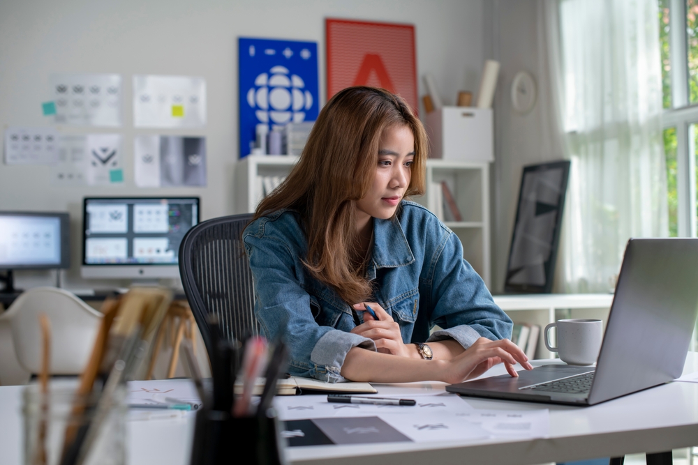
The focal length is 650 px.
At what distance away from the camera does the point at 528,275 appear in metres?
3.39

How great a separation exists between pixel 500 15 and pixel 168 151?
6.78 feet

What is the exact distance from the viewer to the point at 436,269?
1.41 m

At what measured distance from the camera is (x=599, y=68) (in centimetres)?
303

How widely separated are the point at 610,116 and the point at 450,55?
122 centimetres

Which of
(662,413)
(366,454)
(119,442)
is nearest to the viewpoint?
(119,442)

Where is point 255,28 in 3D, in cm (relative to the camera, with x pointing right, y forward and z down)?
(-51, 357, -112)

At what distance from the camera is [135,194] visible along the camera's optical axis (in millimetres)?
3408

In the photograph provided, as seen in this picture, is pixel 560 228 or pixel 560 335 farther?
pixel 560 228

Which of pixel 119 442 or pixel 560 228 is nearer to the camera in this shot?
pixel 119 442

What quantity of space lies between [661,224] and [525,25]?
1.50 metres

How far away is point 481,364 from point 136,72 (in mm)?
2895

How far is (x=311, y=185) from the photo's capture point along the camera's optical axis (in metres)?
1.41

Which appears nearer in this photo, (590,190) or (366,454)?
(366,454)

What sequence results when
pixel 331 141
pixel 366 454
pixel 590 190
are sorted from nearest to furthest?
1. pixel 366 454
2. pixel 331 141
3. pixel 590 190

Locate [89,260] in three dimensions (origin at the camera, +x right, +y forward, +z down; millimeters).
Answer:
(-1279, 3207, 138)

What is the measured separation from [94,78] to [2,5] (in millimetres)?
542

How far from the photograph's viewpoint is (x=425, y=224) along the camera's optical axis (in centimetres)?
146

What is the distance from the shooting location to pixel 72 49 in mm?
3314

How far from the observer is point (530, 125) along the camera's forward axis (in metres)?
3.58

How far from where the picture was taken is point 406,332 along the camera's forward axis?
4.49 feet

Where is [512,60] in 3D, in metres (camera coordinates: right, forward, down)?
(0.94, 3.73, -0.99)

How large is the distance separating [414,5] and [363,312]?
2981mm
